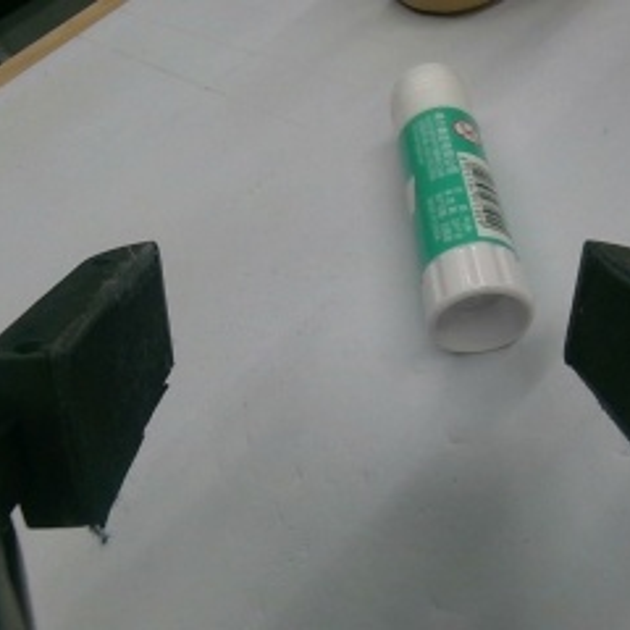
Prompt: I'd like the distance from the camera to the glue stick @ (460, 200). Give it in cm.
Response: 14.6 centimetres

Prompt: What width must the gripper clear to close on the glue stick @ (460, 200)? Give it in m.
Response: 0.023 metres

